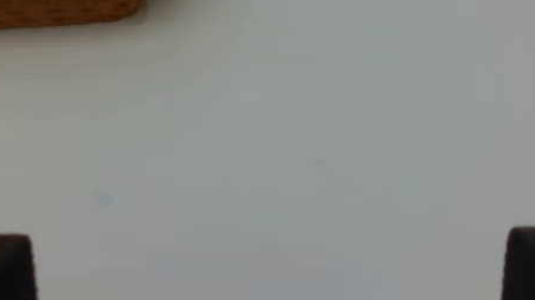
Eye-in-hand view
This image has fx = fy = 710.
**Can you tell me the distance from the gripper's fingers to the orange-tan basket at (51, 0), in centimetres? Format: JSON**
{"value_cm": 39.2}

